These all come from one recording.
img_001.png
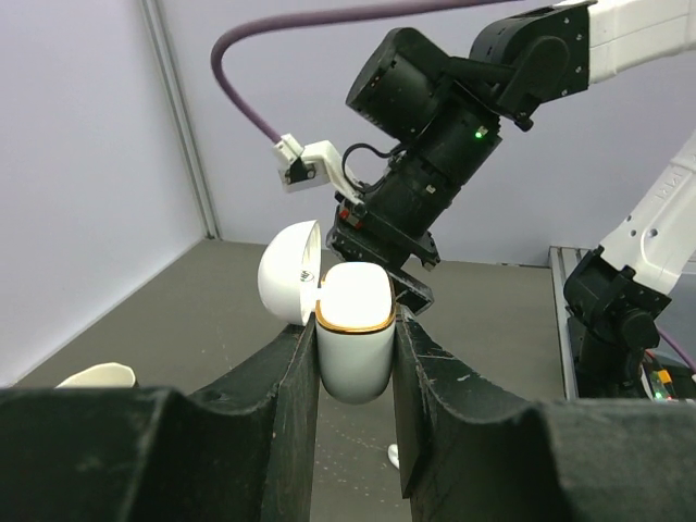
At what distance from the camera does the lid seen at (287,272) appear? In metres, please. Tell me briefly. Roughly 0.113 meters.
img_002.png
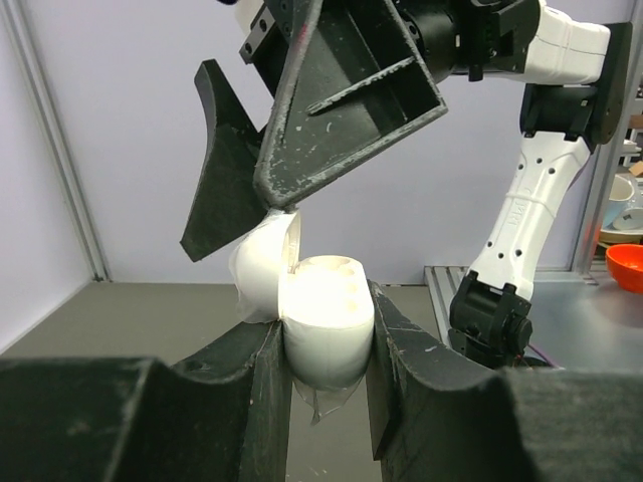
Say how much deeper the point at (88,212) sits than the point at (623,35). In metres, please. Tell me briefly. 0.441 meters more distance.
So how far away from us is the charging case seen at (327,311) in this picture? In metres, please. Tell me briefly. 0.103 meters.
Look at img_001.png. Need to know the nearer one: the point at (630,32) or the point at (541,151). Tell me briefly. The point at (630,32) is closer.
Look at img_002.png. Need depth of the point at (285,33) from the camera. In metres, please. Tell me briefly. The camera is 0.193 meters from the point at (285,33).
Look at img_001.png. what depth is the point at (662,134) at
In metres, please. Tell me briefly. 0.631 meters or so.
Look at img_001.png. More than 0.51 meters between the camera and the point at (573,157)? yes
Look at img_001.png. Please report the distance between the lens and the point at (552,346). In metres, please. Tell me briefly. The depth is 0.557 meters.
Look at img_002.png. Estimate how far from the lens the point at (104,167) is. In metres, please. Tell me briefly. The camera is 0.793 meters from the point at (104,167).
